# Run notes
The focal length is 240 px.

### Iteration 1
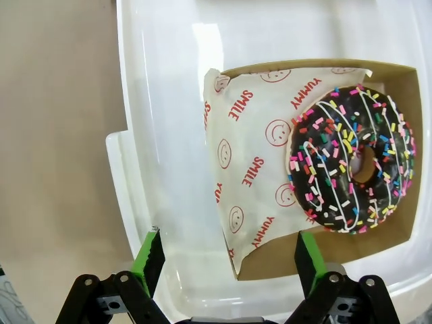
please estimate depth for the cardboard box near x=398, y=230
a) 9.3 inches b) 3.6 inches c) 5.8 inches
c

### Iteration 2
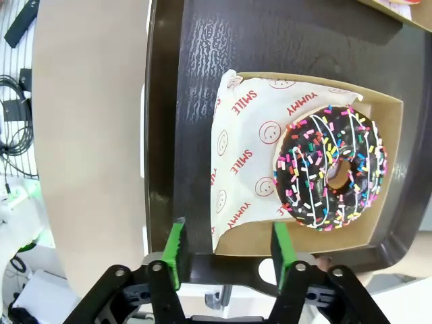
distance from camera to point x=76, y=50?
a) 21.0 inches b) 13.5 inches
b
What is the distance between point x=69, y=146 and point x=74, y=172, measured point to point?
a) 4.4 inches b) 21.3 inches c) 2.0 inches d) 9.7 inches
c

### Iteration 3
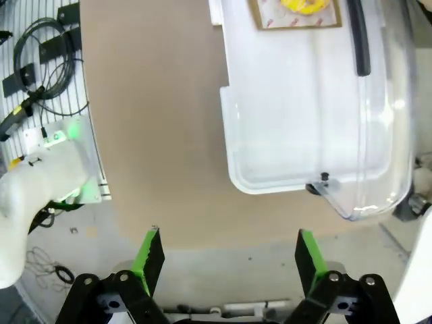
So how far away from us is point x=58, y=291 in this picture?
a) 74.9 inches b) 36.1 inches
a
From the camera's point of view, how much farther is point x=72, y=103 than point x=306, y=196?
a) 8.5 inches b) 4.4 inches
b
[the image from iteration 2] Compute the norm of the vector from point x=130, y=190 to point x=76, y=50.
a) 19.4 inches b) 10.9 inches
b
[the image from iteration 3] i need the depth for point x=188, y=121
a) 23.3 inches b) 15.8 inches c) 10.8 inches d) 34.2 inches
b
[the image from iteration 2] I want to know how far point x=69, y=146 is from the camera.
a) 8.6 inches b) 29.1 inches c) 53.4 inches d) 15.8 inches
d
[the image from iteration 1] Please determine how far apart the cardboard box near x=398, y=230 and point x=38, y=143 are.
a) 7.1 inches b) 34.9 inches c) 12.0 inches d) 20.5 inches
c
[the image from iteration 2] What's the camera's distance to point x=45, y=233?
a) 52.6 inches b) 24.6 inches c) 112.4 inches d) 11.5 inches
b
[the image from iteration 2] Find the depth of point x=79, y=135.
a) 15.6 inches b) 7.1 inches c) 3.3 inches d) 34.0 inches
a
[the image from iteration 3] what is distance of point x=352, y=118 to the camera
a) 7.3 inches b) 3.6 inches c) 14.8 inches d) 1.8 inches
c
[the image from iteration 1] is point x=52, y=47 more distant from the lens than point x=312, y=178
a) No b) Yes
b
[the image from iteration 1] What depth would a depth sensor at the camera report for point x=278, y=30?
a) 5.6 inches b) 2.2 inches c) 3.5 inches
a
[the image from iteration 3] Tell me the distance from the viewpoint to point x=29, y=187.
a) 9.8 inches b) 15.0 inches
b
